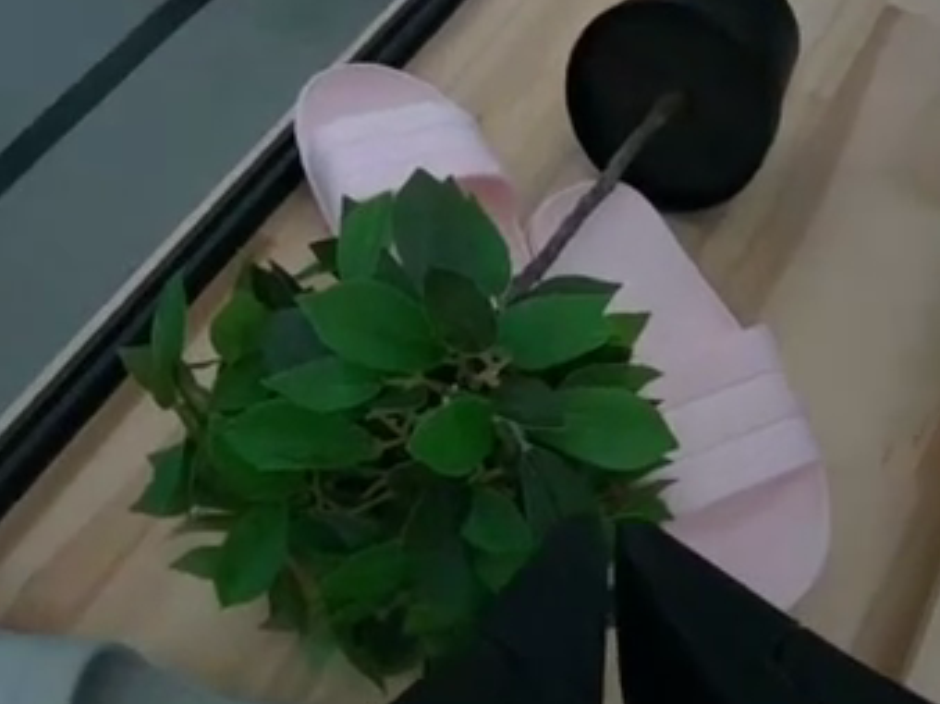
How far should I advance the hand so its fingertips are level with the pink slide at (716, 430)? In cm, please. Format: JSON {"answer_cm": 28.8}
